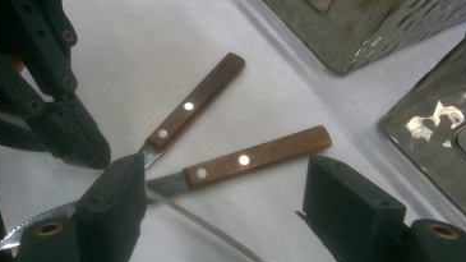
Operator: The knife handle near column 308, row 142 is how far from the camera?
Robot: 7 in.
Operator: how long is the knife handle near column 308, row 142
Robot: 4 in.
